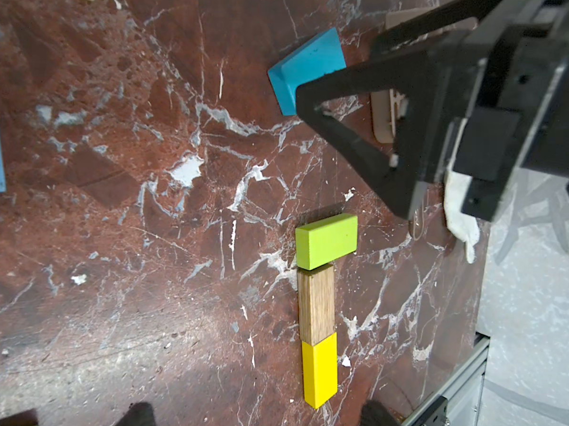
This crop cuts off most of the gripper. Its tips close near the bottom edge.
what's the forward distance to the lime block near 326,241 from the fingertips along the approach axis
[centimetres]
16.1 centimeters
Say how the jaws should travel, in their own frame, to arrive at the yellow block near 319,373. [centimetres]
right: 5.3 centimeters, down: 13.3 centimeters, forward: 13.3 centimeters
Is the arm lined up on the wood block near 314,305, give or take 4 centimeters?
no
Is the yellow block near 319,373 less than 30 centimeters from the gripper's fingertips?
yes
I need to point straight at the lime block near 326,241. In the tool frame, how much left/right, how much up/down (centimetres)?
right: 5.5 centimeters, down: 2.8 centimeters
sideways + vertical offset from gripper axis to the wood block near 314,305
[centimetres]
right: 4.6 centimeters, down: 7.3 centimeters
